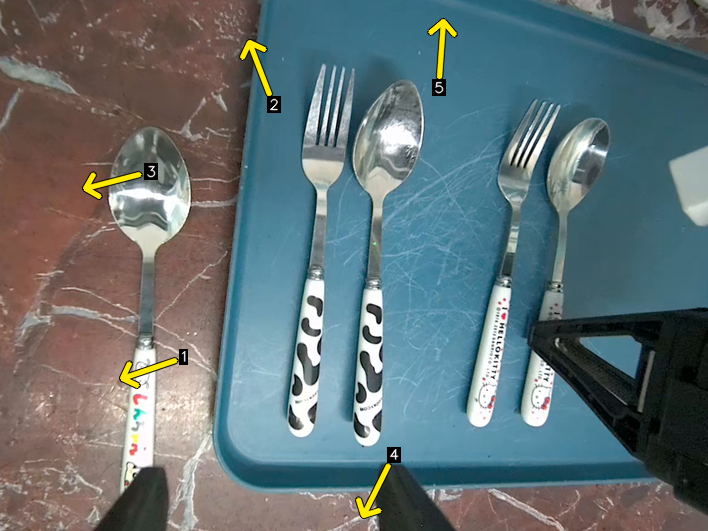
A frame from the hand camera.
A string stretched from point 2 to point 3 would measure 0.106 m.
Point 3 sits 0.170 m from the camera.
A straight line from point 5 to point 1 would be 0.249 m long.
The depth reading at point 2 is 0.193 m.
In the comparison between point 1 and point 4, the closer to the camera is point 1.
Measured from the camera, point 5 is 0.232 m away.
